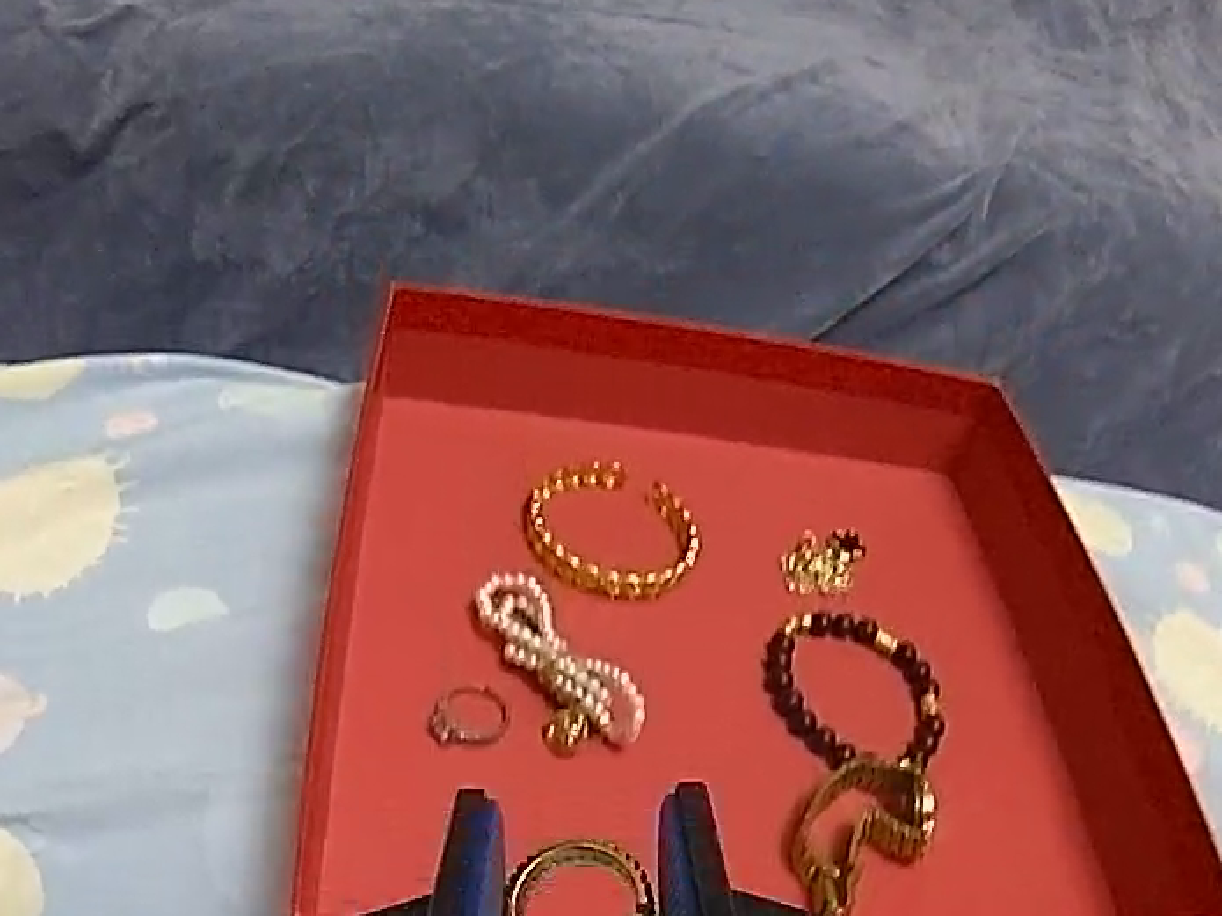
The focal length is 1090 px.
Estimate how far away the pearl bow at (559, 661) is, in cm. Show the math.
True size ≈ 6.3 cm
Edges: (507, 573), (611, 748)
Size in the image = √((611 − 507)² + (748 − 573)²) = 204 px
Distance = focal length × true size ÷ size in the image = 1090 × 6.3 ÷ 204 = 33.7 cm
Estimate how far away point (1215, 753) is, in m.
0.36
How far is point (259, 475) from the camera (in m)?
0.35
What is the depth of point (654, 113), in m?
0.75
